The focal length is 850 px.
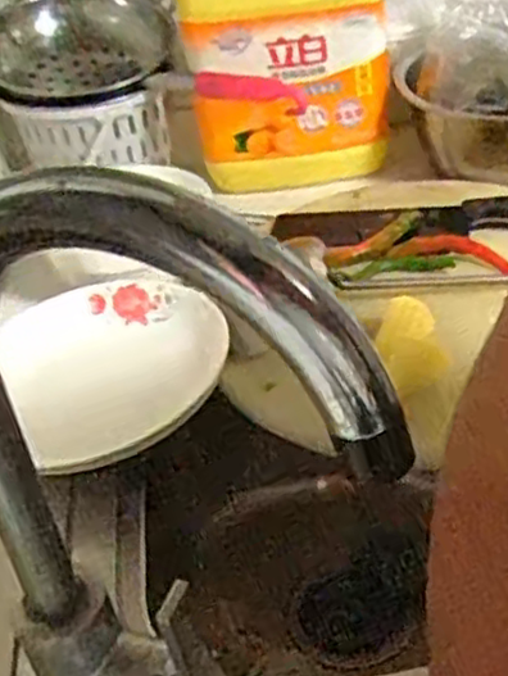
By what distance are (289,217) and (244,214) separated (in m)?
0.043

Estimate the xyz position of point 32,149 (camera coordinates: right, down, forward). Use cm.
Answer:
(-20.0, -17.1, 83.5)

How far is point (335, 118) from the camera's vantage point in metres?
0.806

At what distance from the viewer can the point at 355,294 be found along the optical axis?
64.5 cm

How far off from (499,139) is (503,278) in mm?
207

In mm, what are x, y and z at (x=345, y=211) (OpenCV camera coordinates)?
(84, -113, 774)

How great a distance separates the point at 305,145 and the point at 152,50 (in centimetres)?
20.0

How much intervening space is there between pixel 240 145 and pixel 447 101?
7.57 inches

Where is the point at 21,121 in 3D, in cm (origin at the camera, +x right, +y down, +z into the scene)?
(-20.4, -19.1, 81.1)

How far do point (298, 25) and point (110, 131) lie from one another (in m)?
0.193

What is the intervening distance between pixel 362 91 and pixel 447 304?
10.50 inches

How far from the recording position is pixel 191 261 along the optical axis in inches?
8.93

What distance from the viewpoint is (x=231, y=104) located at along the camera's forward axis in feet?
2.565

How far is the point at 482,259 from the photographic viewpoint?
2.196 feet

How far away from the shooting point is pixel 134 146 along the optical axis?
0.833 m

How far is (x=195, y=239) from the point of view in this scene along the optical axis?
0.228 m

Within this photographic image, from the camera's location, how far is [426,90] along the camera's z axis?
0.782 m

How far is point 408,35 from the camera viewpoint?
0.875m
